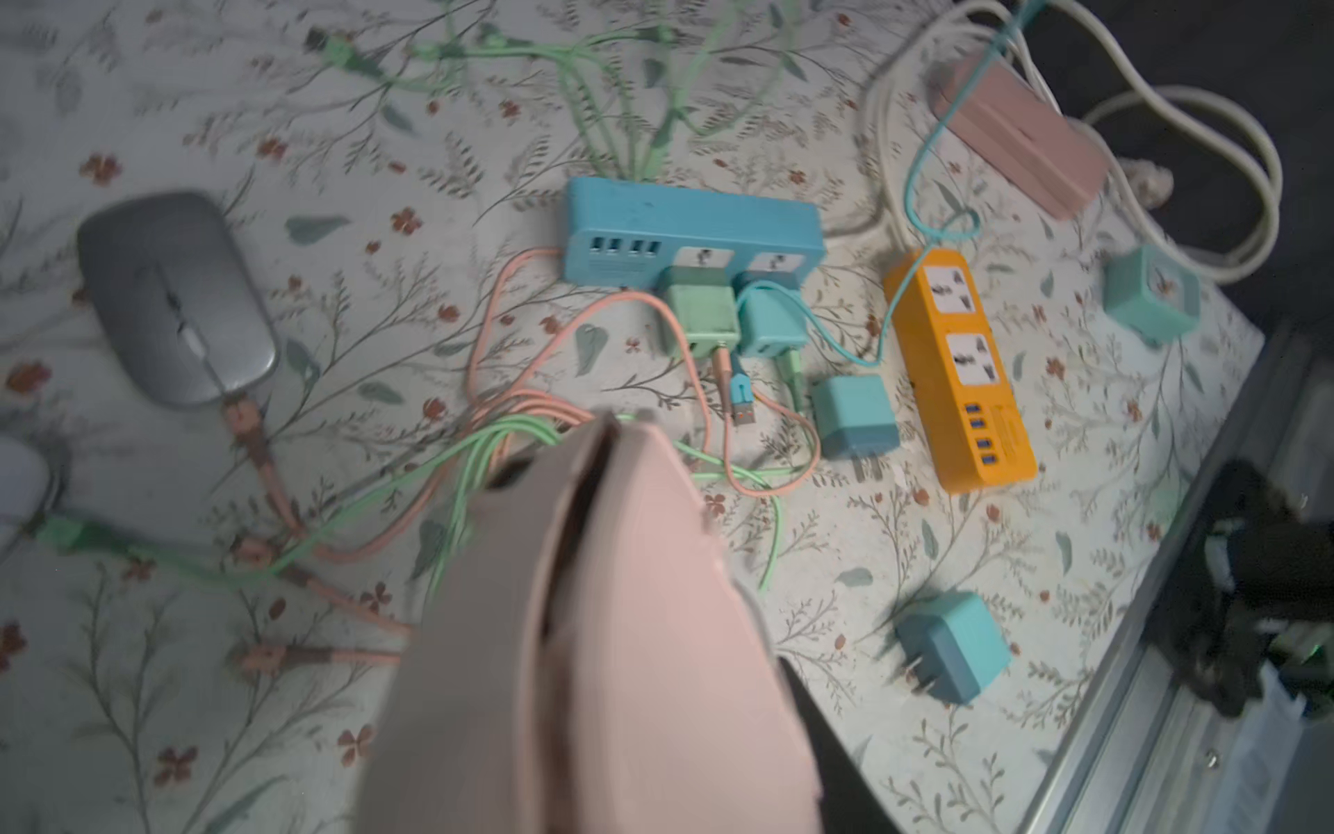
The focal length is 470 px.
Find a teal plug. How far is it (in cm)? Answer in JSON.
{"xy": [952, 638], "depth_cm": 25.2}
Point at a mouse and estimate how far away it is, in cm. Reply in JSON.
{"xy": [174, 297], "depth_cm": 20.9}
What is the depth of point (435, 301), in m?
0.263
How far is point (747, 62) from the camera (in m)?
0.389
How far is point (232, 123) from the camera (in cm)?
26.4
